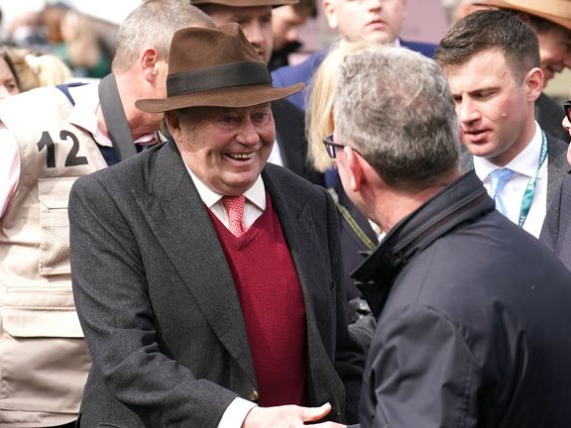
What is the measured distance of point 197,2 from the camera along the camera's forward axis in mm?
11133

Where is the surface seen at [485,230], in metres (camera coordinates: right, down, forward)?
(0.48, 0.04, 5.40)

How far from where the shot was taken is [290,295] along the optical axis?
6.95m

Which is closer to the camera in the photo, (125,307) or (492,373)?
(492,373)

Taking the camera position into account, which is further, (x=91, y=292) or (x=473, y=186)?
(x=91, y=292)

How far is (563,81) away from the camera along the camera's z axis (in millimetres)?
15713

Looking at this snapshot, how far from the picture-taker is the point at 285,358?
6909 millimetres

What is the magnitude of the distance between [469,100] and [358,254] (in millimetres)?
1166

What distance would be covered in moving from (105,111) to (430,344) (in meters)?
3.59

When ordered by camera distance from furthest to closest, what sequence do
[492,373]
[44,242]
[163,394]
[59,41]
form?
[59,41] → [44,242] → [163,394] → [492,373]

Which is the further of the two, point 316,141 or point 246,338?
point 316,141

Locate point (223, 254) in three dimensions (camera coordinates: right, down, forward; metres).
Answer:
(-0.19, 0.12, 6.79)

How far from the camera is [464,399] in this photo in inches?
196

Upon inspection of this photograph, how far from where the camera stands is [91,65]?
21.4m

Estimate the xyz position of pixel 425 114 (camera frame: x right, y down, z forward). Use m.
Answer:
(0.34, -0.24, 5.36)

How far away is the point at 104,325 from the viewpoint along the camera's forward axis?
6593 millimetres

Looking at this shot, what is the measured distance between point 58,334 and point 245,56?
147 cm

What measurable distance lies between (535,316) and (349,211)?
4.76m

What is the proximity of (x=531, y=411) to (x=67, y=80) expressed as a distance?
871 cm

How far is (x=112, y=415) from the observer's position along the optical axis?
6769 millimetres

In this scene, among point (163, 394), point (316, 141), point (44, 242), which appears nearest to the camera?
point (163, 394)

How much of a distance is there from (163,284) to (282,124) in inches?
179

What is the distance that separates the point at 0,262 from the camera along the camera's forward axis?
26.7 ft
